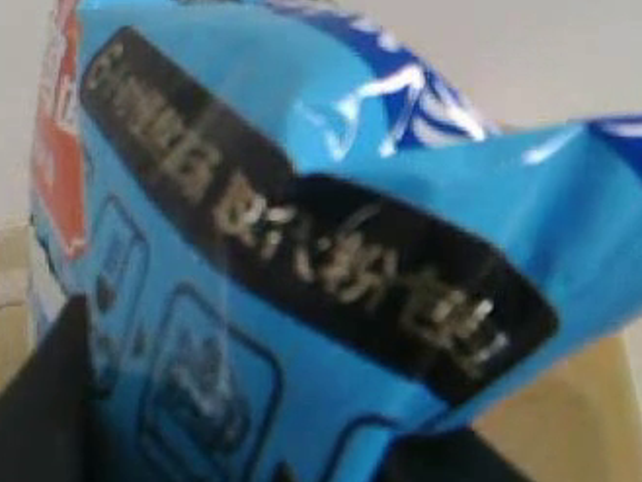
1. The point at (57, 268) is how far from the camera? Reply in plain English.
Relative to the camera, the point at (57, 268) sits at a depth of 106 mm.
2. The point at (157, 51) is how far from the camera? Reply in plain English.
Relative to the camera, the point at (157, 51) sits at a depth of 87 mm.
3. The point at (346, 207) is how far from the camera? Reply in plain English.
Relative to the camera, the point at (346, 207) sits at a depth of 71 mm.
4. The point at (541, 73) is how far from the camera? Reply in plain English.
Relative to the camera, the point at (541, 73) sits at a depth of 371 mm.
